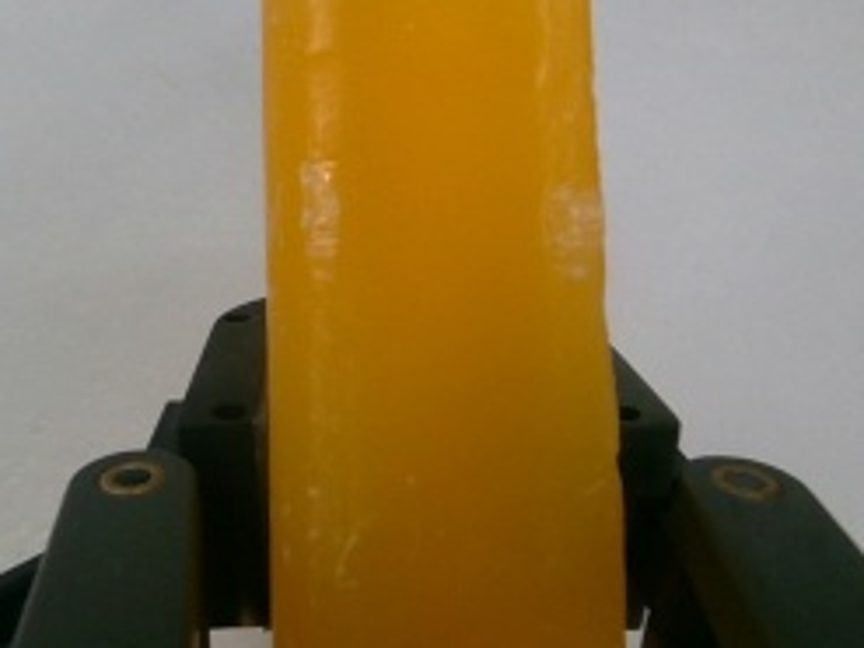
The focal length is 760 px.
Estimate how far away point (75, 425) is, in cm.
15.7
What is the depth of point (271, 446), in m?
0.079
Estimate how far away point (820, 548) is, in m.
0.066
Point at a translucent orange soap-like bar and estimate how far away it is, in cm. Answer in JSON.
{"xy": [445, 558], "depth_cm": 7.3}
